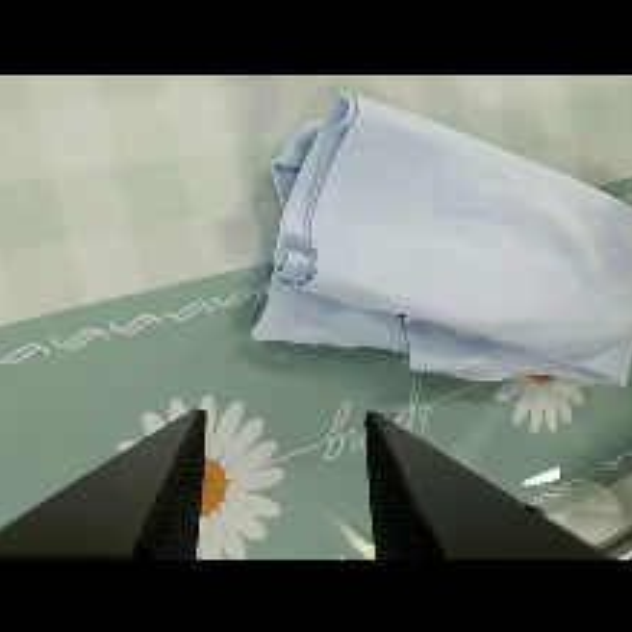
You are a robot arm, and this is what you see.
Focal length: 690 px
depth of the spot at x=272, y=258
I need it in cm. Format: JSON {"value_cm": 47}
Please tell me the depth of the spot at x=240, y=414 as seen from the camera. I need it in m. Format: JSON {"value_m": 0.46}
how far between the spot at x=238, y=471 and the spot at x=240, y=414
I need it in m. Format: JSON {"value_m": 0.04}
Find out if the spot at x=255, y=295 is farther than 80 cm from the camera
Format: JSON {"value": false}
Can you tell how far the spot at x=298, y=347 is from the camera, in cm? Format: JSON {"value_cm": 48}
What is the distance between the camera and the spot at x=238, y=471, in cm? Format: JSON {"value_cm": 46}
